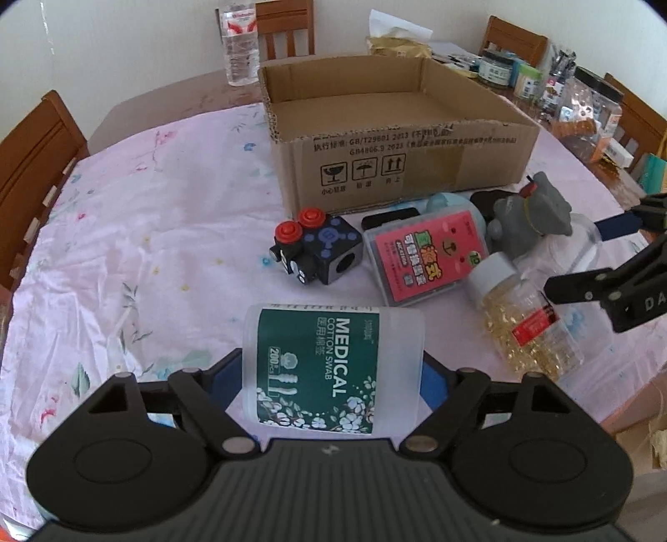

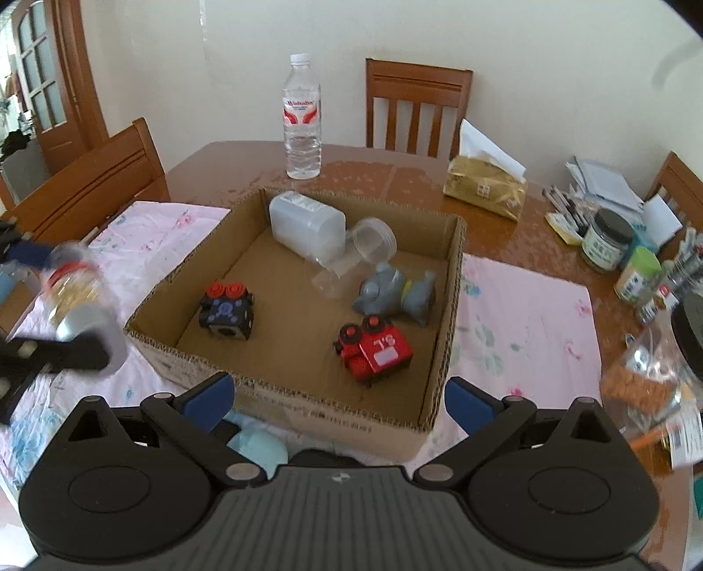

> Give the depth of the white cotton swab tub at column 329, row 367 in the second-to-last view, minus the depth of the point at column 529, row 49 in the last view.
-617 millimetres
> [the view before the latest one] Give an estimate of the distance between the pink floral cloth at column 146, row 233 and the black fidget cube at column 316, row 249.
167 millimetres
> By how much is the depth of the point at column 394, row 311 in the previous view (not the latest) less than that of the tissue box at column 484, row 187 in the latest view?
313 millimetres
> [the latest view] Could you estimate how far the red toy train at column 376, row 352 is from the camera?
252 millimetres
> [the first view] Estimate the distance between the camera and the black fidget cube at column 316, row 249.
199 millimetres
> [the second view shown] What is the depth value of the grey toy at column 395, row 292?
291 millimetres
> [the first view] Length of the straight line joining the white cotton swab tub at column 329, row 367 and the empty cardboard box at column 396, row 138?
167 millimetres
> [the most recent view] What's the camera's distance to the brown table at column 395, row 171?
554 millimetres
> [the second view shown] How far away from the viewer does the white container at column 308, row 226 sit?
328 millimetres
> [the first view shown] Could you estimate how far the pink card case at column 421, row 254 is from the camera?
199 millimetres
